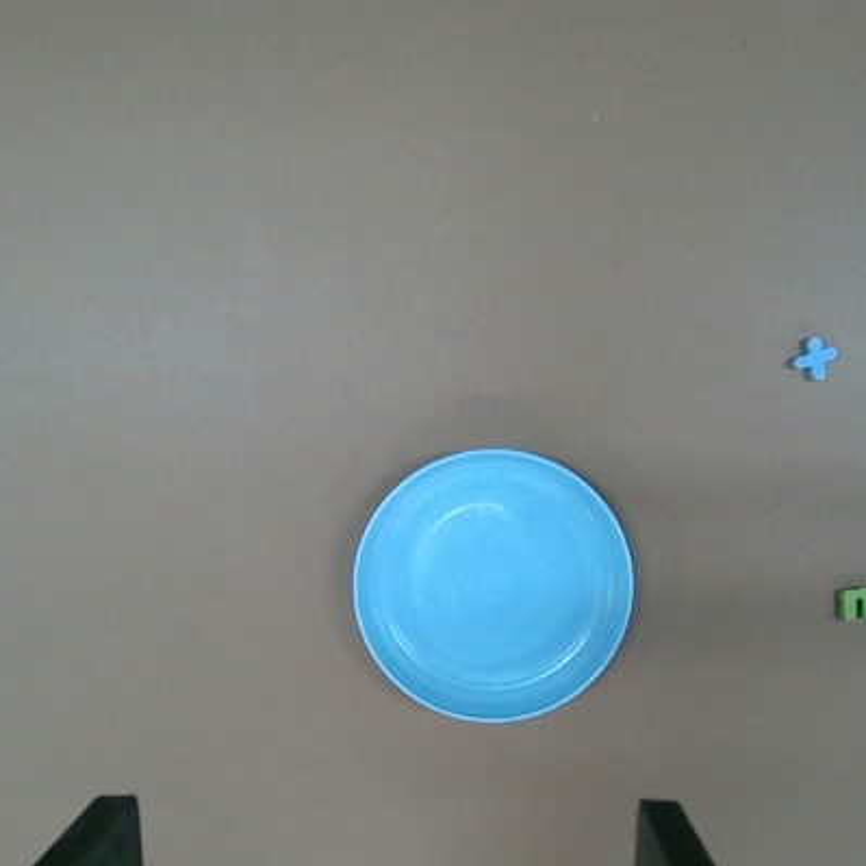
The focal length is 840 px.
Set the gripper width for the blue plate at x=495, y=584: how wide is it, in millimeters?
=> 201mm, roughly.
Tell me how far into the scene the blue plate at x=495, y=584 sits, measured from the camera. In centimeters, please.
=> Somewhere near 62.0cm.
